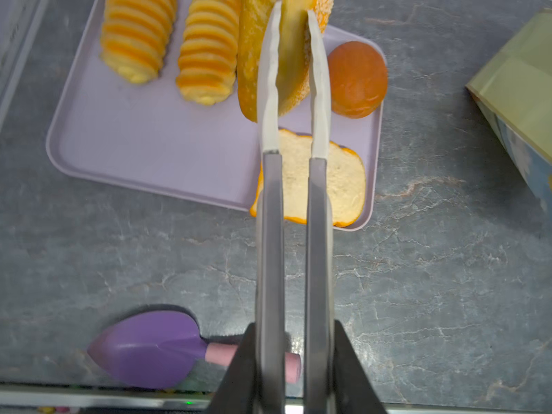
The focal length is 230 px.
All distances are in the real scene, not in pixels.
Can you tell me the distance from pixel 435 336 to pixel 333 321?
1.118 ft

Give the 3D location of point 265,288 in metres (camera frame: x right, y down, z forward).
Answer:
(-0.003, 0.023, 0.071)

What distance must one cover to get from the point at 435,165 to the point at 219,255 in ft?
1.112

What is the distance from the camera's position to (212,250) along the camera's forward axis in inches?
11.11

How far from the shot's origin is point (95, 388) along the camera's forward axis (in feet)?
0.832

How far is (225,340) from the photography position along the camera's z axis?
0.895 ft

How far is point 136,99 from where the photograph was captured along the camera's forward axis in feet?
0.945

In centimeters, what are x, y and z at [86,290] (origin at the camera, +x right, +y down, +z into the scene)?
(-20.0, 8.3, 26.0)

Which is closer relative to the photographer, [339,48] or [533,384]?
[339,48]

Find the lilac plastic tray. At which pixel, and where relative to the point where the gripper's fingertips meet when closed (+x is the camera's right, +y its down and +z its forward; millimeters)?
(150, 144), offset (-152, -120, 189)

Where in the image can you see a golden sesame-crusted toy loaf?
[290,54]

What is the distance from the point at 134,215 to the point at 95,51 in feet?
0.624

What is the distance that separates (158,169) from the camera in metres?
0.282

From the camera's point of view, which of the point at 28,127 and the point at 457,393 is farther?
the point at 457,393

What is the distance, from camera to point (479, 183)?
352 millimetres

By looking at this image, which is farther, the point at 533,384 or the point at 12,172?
the point at 533,384

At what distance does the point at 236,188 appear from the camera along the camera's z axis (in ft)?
0.958

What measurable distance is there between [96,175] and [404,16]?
0.501 metres

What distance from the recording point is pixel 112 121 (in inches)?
11.07
